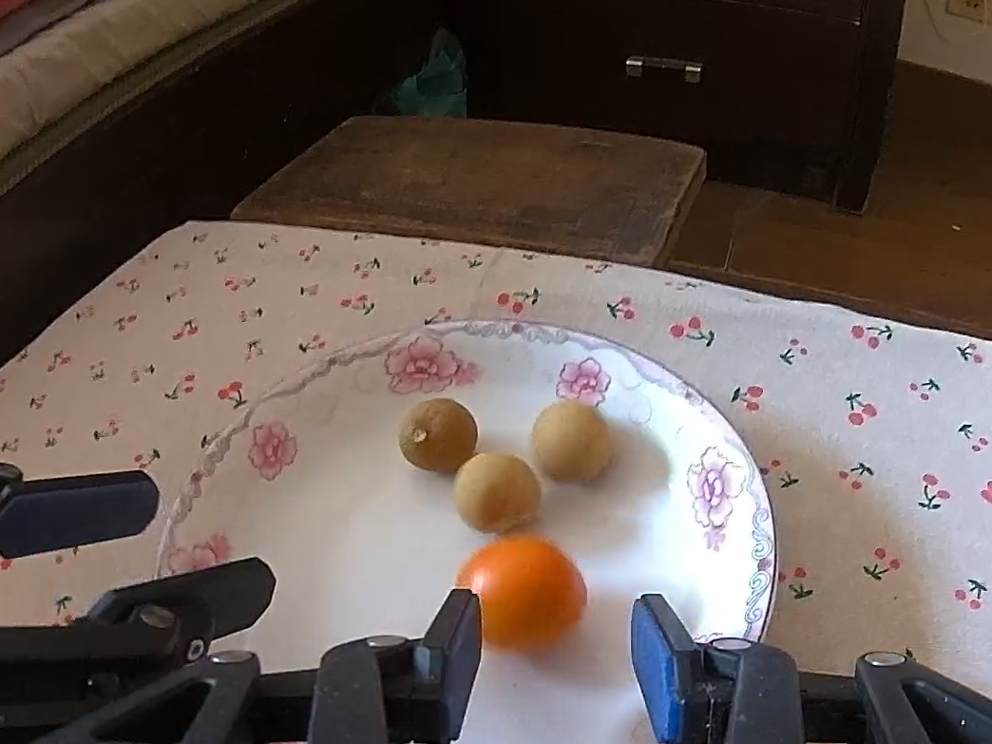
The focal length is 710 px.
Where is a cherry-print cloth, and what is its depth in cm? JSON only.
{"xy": [986, 511], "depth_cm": 22.6}
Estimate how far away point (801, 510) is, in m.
0.236
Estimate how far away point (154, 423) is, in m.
0.279
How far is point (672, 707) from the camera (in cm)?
9.7
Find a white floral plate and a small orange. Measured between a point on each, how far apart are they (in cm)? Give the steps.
White floral plate: at (306, 486), depth ≈ 24.0 cm
Small orange: at (533, 592), depth ≈ 17.5 cm
Gap in the image plane ≈ 8.5 cm
Depth gap = 24.0 - 17.5 = 6.5 cm
Total distance = √(gap in the image plane² + depth gap²) = √(8.5² + 6.5²) = 10.7 cm
